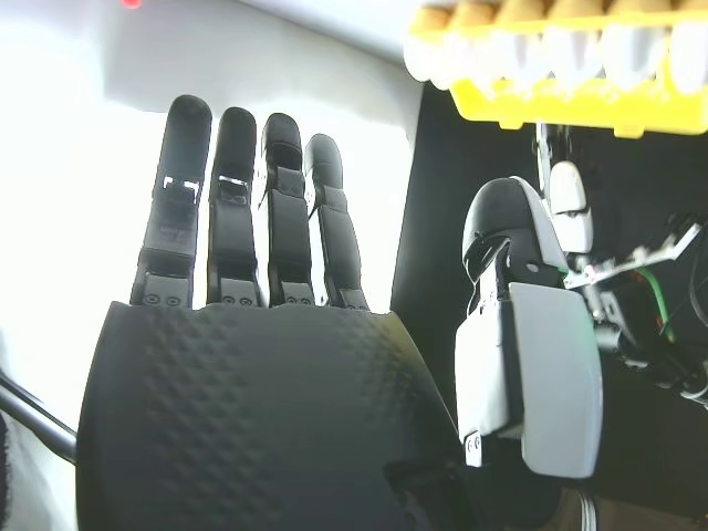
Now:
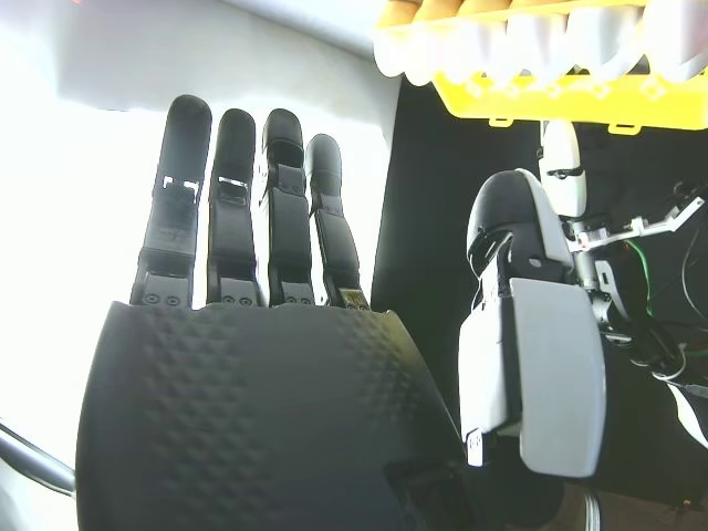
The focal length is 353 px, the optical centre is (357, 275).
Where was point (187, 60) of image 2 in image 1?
[223, 63]
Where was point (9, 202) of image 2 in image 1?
[55, 196]
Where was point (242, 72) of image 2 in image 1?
[275, 75]
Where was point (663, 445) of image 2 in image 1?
[682, 457]
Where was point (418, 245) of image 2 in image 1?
[438, 247]
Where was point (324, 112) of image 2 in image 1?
[350, 113]
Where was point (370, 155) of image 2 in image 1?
[393, 158]
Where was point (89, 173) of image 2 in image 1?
[129, 169]
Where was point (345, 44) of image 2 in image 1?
[373, 49]
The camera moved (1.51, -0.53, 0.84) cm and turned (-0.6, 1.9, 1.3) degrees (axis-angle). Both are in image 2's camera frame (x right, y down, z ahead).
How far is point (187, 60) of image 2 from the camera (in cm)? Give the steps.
In image 1: (223, 63)
Lens distortion: too large to triangulate
Depth ~ 36.2 cm
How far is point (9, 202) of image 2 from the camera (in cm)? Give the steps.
In image 1: (55, 196)
Lens distortion: too large to triangulate
Depth ~ 29.4 cm
